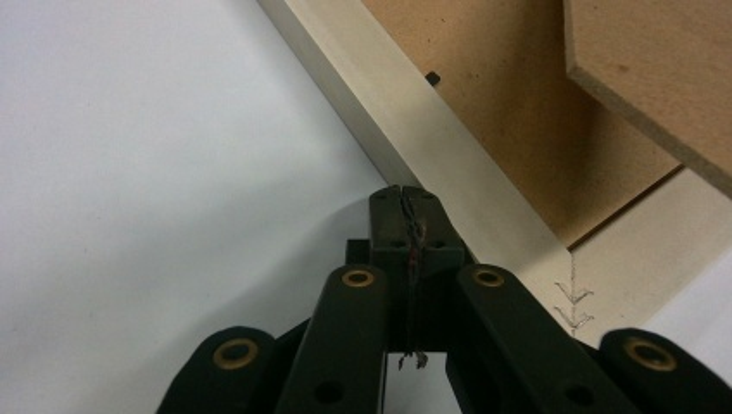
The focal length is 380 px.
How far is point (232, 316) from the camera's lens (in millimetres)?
103

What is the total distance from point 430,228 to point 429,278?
0.01 m

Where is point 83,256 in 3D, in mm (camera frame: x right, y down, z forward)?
(-80, 14, 105)

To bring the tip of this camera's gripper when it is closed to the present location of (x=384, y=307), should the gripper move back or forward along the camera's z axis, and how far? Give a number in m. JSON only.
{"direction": "back", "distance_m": 0.048}

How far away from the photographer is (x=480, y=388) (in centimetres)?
6.7

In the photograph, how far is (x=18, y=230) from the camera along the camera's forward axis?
0.11 meters

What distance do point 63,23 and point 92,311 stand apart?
0.11 metres

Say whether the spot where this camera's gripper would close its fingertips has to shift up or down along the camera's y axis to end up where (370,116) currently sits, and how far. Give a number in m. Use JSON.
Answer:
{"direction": "up", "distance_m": 0.034}

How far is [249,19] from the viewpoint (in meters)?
0.14

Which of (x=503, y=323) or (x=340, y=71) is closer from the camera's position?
(x=503, y=323)

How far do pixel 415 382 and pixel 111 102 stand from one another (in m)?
0.13

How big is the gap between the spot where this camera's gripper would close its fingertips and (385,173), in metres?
0.02

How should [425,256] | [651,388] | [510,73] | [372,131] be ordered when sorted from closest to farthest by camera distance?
[651,388], [425,256], [372,131], [510,73]

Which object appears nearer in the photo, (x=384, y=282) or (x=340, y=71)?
(x=384, y=282)

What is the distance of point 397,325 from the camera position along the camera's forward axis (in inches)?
3.15

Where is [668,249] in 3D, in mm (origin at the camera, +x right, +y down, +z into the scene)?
(104, 14, 128)

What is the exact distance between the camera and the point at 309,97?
0.425ft

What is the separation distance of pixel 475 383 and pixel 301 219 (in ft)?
0.23

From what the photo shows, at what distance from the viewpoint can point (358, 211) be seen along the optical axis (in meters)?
0.11

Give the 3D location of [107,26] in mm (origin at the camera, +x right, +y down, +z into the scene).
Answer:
(-95, -66, 136)

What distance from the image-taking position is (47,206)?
4.32 inches

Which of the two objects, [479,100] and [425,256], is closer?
[425,256]

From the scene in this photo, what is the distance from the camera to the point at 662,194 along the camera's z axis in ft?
0.41

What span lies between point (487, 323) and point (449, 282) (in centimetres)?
1.7

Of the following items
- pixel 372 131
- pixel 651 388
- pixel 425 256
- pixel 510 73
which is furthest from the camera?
pixel 510 73

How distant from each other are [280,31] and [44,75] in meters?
0.08

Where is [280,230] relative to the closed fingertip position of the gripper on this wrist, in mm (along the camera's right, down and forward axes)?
(-36, 0, 1)
